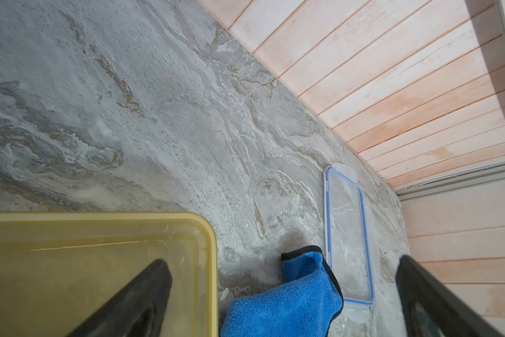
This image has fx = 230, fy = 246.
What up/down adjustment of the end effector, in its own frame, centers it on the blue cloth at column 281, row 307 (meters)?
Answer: down by 0.172 meters
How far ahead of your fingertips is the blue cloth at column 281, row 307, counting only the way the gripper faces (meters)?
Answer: 0.078 meters
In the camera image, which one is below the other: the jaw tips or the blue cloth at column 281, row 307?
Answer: the blue cloth at column 281, row 307
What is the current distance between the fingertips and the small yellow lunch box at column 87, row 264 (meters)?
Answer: 0.187 meters
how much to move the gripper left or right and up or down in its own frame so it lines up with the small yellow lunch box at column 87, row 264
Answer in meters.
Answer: left by 0.158 meters; down by 0.079 meters
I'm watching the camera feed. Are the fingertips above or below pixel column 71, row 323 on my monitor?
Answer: above
